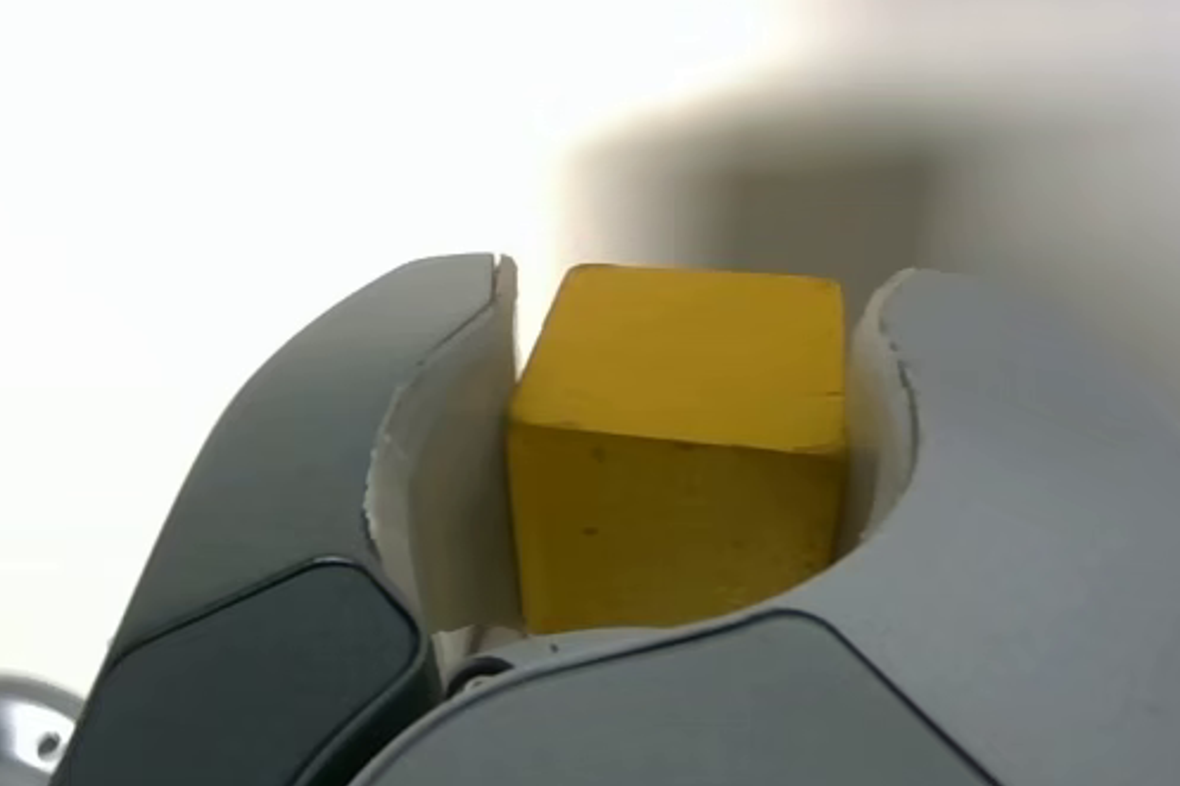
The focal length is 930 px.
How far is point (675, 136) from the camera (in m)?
0.209
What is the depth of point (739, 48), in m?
0.196
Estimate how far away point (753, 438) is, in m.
0.102
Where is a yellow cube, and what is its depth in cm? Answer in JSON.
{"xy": [625, 502], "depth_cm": 11.0}
